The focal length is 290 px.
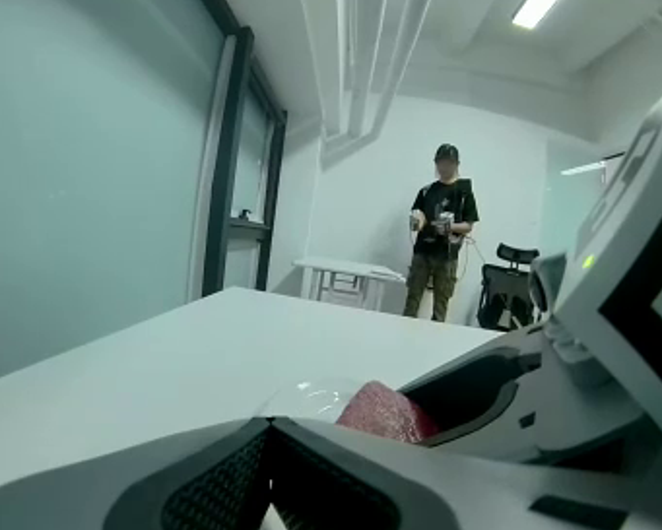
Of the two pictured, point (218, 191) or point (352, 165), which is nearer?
point (218, 191)

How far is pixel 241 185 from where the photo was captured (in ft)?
5.343

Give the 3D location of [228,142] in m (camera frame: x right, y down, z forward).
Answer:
(-0.410, -0.516, 1.120)

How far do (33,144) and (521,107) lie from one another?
165.97 inches

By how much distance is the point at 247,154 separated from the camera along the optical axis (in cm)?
163.7

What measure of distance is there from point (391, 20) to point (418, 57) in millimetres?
530

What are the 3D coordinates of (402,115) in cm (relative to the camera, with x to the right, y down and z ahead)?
(82.3, -162.9, 309.3)

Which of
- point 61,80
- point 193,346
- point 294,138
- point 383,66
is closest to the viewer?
point 193,346

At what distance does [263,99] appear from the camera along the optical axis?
161.9 centimetres

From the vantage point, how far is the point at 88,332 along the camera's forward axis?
0.579 meters

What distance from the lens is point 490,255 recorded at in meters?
3.142

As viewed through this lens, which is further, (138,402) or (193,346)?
(193,346)

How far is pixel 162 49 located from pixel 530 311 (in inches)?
117.79

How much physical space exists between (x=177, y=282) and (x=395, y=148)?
278.0 cm

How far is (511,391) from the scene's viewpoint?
0.103 m

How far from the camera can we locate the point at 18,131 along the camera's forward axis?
12.67 inches

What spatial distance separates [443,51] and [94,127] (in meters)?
3.851

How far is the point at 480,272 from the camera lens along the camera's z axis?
315.1cm

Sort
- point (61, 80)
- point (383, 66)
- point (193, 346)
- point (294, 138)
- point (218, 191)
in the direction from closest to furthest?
1. point (193, 346)
2. point (61, 80)
3. point (218, 191)
4. point (294, 138)
5. point (383, 66)

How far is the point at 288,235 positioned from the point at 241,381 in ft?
6.451

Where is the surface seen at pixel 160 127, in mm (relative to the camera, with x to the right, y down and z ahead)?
(-515, -445, 774)

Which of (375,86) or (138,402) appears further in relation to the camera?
(375,86)

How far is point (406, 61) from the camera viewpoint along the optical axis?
5.322 ft
